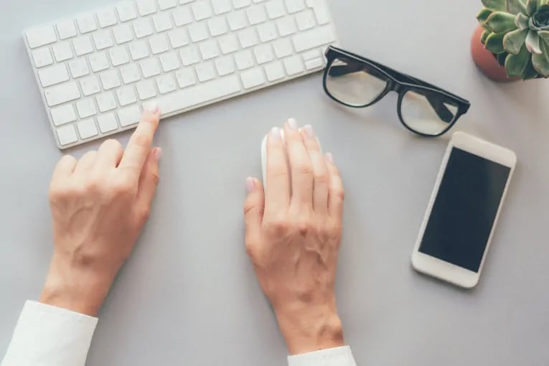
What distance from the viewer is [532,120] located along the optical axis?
2.53ft

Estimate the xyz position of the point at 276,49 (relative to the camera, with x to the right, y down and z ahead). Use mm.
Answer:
(3, -178, 721)

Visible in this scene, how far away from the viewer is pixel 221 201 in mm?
721

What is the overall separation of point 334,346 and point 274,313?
0.29ft

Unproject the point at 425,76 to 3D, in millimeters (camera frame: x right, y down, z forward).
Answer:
(213, -151, 761)

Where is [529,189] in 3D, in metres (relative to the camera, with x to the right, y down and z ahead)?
(0.36, 0.01, 0.77)

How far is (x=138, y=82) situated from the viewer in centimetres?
70

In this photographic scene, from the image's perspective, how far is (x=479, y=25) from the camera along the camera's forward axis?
0.75 meters

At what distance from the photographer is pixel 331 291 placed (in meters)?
0.73

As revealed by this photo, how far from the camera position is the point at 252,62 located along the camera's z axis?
2.35 ft

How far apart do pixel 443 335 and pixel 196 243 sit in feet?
1.19

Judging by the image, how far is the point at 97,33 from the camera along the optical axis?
0.70m

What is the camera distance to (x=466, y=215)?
0.74 m

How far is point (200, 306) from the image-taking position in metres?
0.71

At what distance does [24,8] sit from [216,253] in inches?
16.3

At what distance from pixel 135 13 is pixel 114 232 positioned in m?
0.29

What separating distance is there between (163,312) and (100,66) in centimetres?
33

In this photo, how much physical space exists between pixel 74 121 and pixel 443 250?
521 mm
